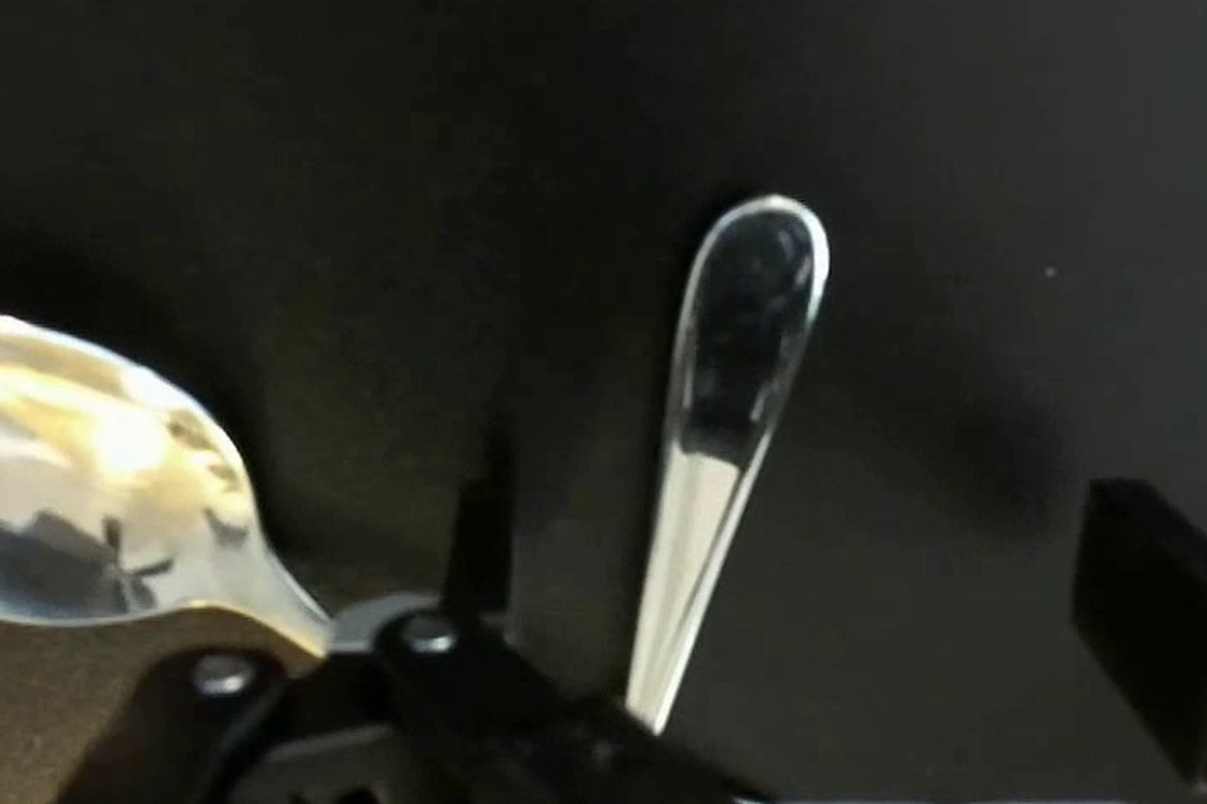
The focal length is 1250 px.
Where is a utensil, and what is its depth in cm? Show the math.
Pixel: (751, 302)
Edge pixels: (637, 622), (787, 198)
Size in the image = √((787 − 637)² + (622 − 198)²) = 450 px
True size ≈ 6.2 cm
Depth = focal length × true size / size in the image = 1250 × 6.2 / 450 = 17.2 cm
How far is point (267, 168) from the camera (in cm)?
14.8
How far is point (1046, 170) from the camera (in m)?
0.16
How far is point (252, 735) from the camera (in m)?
0.10
